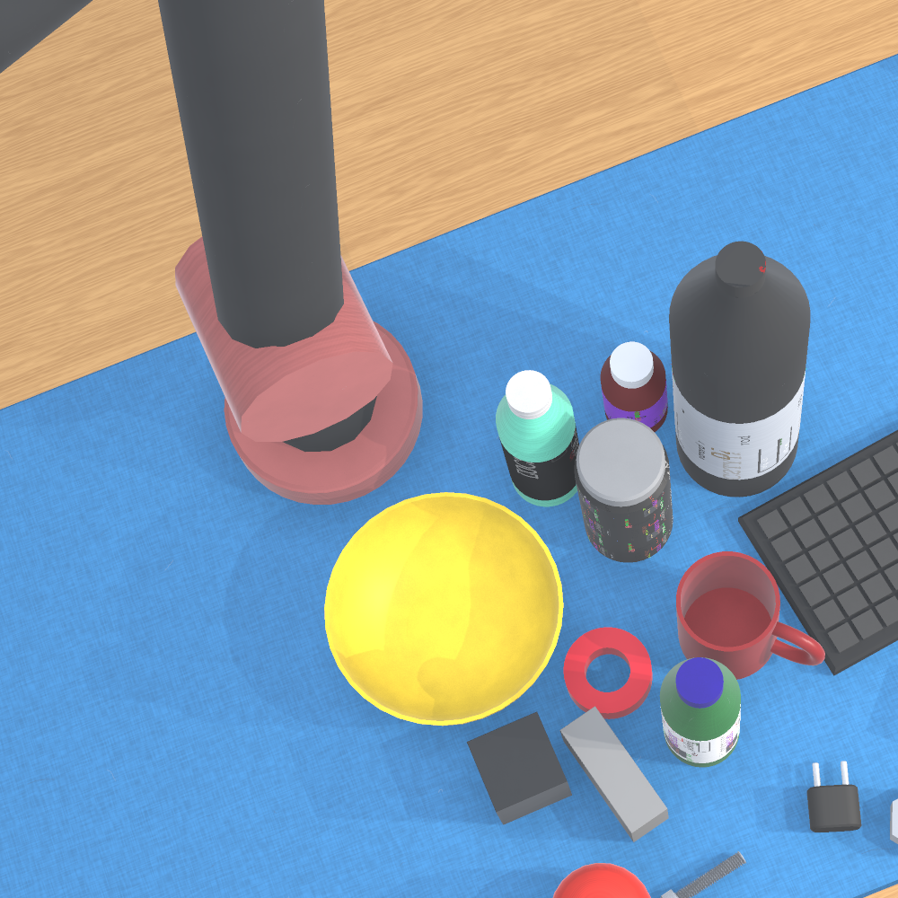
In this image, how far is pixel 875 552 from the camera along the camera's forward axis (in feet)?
4.95

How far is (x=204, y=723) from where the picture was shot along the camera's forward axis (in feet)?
5.07

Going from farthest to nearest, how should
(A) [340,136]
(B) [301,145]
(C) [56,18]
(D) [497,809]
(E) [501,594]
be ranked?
1. (A) [340,136]
2. (E) [501,594]
3. (D) [497,809]
4. (B) [301,145]
5. (C) [56,18]

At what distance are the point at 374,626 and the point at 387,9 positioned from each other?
4.729 feet

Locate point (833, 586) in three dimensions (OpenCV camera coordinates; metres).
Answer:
(0.269, 0.096, 1.505)

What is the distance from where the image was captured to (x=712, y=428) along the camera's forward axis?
1429mm

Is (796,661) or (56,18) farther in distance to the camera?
(796,661)

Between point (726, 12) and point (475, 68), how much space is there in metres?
0.33

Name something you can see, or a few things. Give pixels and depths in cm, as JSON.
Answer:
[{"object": "mug", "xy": [736, 616], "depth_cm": 152.0}, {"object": "bottle", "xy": [738, 369], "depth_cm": 132.9}]

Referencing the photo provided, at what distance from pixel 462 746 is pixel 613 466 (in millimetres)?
241

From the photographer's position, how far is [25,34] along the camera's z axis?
3.206ft

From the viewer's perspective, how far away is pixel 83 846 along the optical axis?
1.52 meters

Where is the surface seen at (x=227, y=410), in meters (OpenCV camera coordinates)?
(-0.163, -0.028, 1.585)

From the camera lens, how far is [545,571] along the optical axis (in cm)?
150.9

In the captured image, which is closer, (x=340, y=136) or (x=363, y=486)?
(x=363, y=486)

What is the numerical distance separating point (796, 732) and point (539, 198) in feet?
1.49

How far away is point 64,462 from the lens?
1.62 meters

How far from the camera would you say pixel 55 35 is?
2847mm
